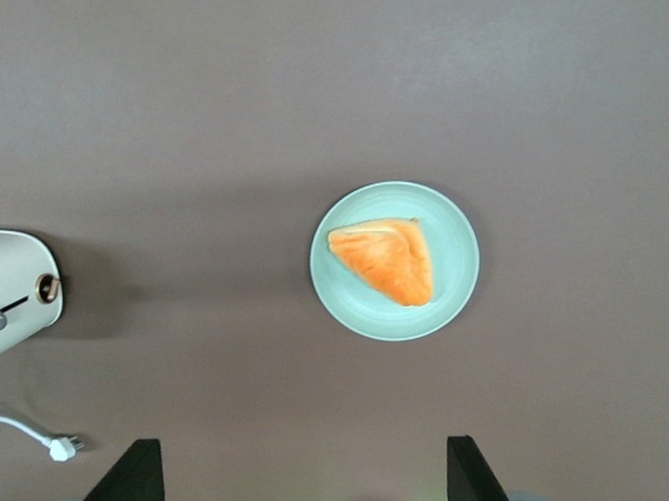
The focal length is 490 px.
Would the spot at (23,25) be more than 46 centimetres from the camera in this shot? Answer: Yes
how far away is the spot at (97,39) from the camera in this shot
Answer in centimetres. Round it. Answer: 57 centimetres
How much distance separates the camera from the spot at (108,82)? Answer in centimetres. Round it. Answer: 58 centimetres
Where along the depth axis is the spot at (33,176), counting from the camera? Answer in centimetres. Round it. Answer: 62 centimetres
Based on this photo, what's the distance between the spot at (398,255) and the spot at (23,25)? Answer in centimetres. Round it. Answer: 51 centimetres
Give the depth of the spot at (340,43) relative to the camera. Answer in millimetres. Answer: 542 millimetres
